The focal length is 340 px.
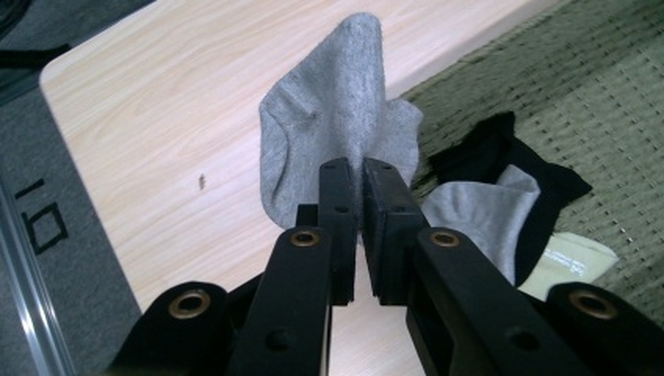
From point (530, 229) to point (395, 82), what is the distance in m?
0.191

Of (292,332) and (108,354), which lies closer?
(292,332)

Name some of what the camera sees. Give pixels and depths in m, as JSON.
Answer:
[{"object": "grey sock", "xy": [332, 133], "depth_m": 0.145}, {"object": "light wood table", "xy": [173, 118], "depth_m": 0.364}]

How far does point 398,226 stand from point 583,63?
0.372 metres

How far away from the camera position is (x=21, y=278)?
1026mm

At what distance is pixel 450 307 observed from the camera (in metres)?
0.061

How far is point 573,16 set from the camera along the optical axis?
0.891ft

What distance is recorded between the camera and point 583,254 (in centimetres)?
29.4

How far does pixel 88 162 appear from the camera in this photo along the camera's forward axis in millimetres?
362

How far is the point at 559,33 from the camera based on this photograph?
289mm

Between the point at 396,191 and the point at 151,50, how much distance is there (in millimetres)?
393

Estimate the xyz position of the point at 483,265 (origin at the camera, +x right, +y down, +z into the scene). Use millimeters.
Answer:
(30, 16, 68)

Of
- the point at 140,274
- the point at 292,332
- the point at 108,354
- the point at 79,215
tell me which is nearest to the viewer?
the point at 292,332

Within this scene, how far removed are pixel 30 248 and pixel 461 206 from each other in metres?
1.298

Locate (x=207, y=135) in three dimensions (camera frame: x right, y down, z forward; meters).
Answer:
(-0.131, -0.056, 0.358)

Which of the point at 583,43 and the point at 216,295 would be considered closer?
the point at 216,295

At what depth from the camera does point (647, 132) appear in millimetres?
324

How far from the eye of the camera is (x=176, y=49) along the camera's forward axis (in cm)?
37.8
